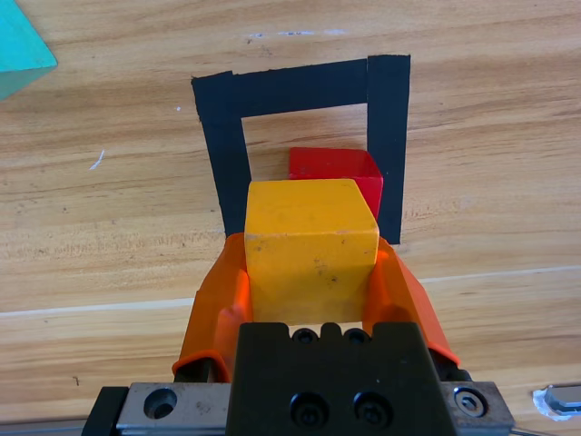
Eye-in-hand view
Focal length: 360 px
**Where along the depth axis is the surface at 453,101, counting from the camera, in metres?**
0.172m.

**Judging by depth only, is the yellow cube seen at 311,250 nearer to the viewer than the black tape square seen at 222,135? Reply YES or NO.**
YES.

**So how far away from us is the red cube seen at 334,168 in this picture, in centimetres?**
Its depth is about 16.0cm.

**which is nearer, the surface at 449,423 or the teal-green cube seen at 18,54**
It's the surface at 449,423.

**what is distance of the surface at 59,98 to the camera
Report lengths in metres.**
Depth: 0.172m.

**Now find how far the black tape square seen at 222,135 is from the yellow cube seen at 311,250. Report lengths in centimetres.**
About 9.1cm, straight-line.

